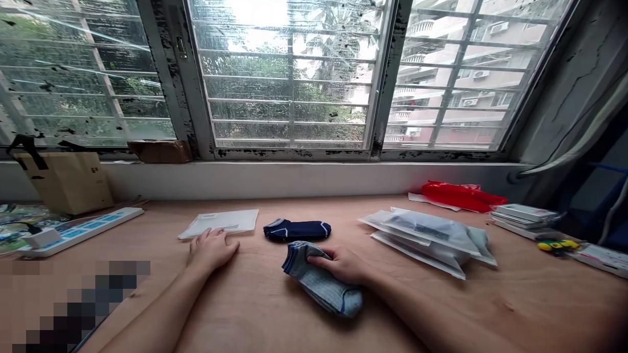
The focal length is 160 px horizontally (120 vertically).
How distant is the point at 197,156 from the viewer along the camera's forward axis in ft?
2.290

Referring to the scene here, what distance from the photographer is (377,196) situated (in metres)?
0.783

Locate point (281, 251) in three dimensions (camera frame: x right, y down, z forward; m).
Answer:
(-0.085, 0.261, 0.422)

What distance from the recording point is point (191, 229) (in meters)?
0.486

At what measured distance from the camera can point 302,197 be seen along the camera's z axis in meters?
0.751

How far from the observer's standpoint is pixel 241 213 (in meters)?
0.573

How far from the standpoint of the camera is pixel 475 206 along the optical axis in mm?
642

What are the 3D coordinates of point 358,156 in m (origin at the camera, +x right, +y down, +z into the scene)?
(0.217, -0.125, 0.780)

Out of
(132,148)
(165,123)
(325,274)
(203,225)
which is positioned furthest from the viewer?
(165,123)

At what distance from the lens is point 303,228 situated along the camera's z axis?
1.563 ft

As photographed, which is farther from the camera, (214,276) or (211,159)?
(211,159)

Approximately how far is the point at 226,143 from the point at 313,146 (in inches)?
15.22

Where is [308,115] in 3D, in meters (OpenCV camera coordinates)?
(-0.023, -0.351, 0.694)

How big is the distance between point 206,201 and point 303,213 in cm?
44.6

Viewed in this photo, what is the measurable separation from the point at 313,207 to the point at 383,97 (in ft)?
2.206

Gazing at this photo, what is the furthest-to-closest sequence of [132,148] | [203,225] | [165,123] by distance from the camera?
[165,123] > [132,148] > [203,225]

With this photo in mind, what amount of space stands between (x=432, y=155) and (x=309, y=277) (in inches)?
38.69

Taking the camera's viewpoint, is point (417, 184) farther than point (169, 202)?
Yes

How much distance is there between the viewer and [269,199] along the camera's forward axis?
2.402 ft

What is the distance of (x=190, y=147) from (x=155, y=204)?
1.128 feet

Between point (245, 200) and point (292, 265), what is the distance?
479 millimetres

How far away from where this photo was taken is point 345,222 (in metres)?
0.540

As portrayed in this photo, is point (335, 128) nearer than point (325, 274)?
No
